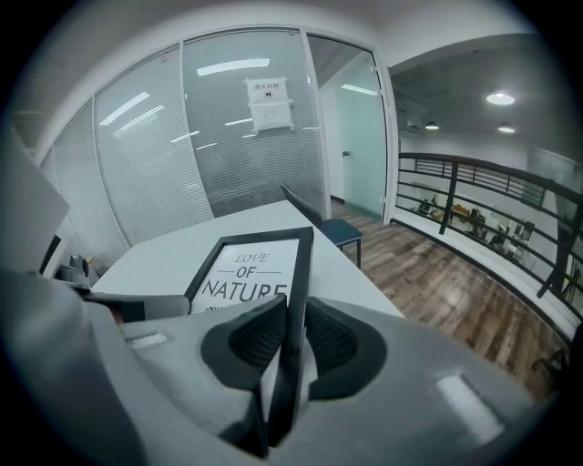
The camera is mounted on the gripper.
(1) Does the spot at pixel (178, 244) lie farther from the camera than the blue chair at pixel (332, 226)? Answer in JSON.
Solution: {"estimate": false}
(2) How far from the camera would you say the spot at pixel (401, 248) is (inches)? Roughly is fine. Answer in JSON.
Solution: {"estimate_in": 55}
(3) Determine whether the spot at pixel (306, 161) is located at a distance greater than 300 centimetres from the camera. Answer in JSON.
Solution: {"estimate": false}
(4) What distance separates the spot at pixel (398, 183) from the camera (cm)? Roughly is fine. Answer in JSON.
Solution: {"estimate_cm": 176}
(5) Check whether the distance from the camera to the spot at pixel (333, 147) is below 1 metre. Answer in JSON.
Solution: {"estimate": false}
